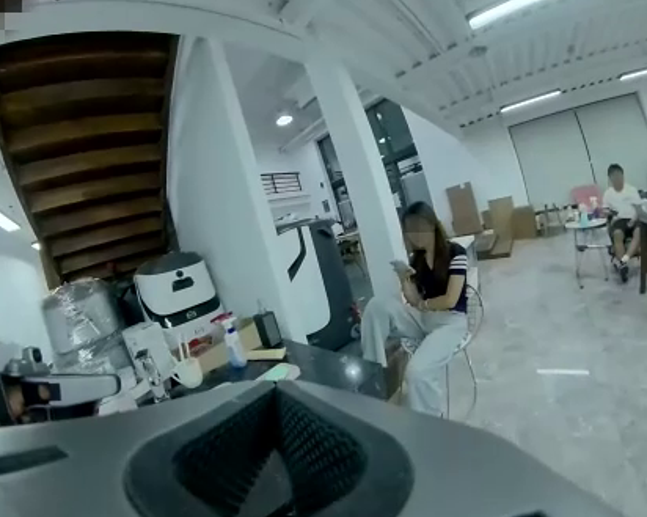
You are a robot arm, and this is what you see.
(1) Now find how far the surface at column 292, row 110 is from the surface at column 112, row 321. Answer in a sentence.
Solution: distance from the surface at column 112, row 321 to the surface at column 292, row 110 is roughly 6.66 m
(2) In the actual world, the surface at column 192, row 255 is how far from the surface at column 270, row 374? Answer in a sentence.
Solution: As the crow flies, the surface at column 192, row 255 to the surface at column 270, row 374 is 1.35 m.
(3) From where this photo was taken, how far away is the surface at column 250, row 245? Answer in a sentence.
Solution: From the viewpoint of this photo, the surface at column 250, row 245 is 1.32 m away.
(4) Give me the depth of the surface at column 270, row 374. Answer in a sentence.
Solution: The estimated depth of the surface at column 270, row 374 from the camera is 0.61 m.
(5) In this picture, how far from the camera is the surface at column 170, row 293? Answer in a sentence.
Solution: The distance between the lens and the surface at column 170, row 293 is 1.39 m.
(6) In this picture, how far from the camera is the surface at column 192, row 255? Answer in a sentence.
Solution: The depth of the surface at column 192, row 255 is 1.60 m.
